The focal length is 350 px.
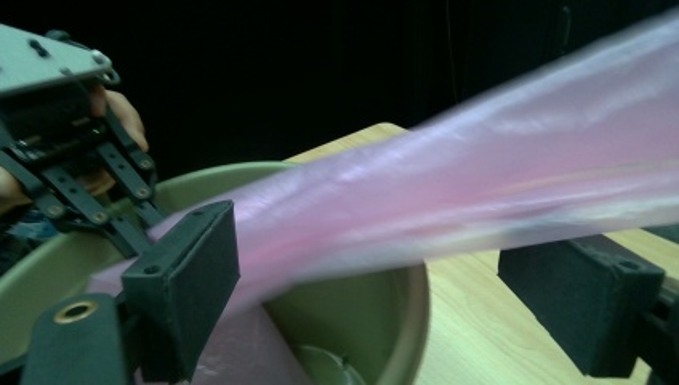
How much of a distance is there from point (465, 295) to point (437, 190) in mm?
292

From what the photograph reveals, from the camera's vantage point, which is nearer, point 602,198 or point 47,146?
point 602,198

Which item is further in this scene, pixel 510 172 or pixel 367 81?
pixel 367 81

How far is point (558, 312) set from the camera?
0.077m

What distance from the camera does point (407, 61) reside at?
1580 mm

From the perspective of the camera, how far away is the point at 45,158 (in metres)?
0.208

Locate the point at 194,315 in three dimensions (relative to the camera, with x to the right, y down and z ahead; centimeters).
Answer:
(-2.9, 2.5, 7.0)

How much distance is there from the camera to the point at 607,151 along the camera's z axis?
0.326 feet

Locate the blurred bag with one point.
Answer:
(497,191)

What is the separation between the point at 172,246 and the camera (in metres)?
0.072

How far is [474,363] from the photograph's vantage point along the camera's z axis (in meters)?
0.314

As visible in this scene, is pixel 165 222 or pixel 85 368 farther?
pixel 165 222

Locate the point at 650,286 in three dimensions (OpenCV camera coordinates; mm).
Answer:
(56, 17, 62)

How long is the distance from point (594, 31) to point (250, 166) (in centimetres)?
177.6

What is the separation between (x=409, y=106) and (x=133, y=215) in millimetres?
1613

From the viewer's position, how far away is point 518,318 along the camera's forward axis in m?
0.346

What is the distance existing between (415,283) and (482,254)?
311mm

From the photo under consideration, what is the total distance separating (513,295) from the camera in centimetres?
36.9
